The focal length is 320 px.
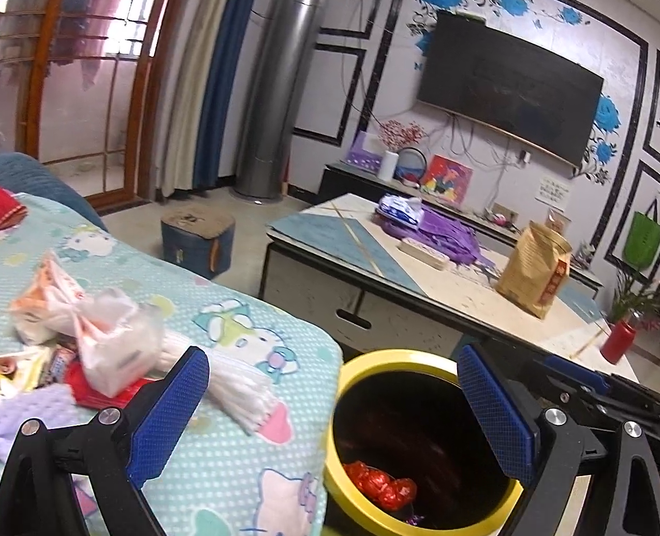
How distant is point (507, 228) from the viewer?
6.223ft

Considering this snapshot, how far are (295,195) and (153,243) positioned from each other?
1418 millimetres

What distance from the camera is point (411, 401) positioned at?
1.411 ft

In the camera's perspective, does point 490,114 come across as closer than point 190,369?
No

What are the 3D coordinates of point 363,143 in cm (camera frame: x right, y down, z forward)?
(24.9, -92.0, 222.9)

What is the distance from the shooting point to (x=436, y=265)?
93.9cm

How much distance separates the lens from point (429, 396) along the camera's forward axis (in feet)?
1.38

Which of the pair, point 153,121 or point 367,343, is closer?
point 367,343

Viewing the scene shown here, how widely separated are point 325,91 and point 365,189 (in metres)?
0.96

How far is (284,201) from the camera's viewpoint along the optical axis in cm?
252.0

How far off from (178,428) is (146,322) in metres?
0.13

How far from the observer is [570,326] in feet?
2.72

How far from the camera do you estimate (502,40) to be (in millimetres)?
1499

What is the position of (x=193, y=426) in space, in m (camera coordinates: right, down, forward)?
(-0.096, 0.112, 0.190)

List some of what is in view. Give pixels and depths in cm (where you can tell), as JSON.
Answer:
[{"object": "clear plastic bag", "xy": [115, 338]}, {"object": "red can", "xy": [94, 392], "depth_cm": 16.3}, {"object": "red wrapper", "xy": [381, 486], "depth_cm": 43.0}]

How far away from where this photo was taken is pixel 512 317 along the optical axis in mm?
780

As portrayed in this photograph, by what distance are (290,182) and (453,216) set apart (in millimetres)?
1432

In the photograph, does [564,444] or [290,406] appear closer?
[564,444]
